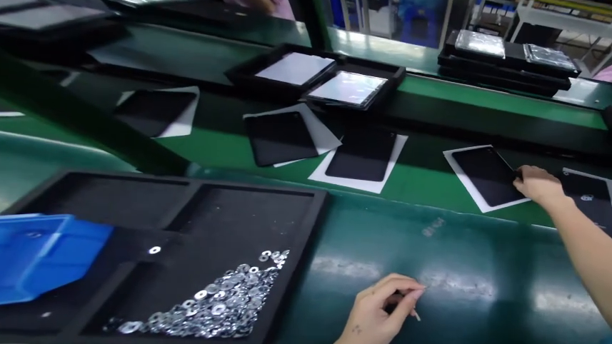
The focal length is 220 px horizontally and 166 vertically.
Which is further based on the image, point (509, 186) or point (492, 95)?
point (492, 95)

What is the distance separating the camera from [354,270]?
1.239ft

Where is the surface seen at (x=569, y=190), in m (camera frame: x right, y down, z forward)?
(0.575, 0.052, 0.316)

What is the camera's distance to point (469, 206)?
0.374 metres

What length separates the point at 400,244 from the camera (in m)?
0.372

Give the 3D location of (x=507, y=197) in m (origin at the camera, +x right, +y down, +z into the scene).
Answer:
(0.396, 0.070, 0.353)

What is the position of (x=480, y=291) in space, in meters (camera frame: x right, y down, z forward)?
(0.257, 0.266, 0.277)

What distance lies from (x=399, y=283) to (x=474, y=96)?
76.9 centimetres

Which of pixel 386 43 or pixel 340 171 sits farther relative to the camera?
pixel 386 43

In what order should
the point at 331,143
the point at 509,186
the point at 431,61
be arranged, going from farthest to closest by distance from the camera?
the point at 431,61 > the point at 331,143 > the point at 509,186

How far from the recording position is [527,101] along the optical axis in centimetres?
55.0

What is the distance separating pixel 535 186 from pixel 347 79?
0.637 metres

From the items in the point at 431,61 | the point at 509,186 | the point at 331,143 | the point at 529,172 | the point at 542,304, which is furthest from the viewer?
the point at 431,61

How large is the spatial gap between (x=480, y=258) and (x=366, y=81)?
0.685 meters

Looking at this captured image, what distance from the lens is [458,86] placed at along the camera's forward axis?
0.660 meters

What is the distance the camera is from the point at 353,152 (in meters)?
0.554

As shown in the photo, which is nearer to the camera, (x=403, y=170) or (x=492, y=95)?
(x=403, y=170)

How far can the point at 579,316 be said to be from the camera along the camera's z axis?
0.626 ft

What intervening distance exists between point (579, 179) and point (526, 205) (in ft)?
0.671

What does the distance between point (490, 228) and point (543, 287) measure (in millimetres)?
161

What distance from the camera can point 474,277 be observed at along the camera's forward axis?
0.964 feet

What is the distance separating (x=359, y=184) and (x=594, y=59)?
10.551ft

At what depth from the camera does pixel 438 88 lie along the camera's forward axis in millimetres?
669
